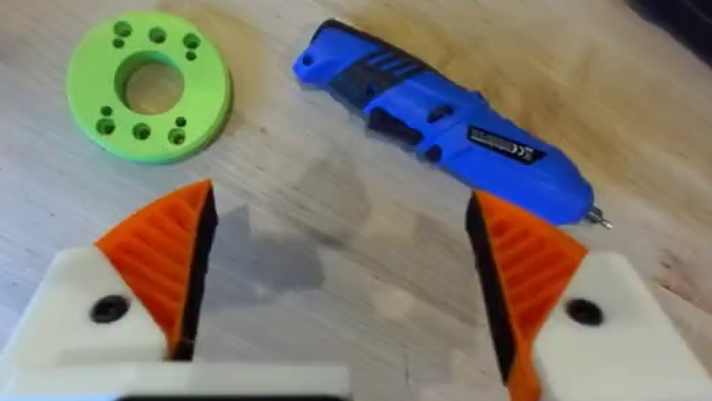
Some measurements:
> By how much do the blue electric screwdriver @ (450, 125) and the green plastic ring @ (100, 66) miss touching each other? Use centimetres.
3.8
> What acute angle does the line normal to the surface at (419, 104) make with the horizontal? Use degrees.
73
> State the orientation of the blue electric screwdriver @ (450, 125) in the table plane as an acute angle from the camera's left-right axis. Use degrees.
29
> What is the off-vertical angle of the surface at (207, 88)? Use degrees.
89
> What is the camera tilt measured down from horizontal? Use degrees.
76
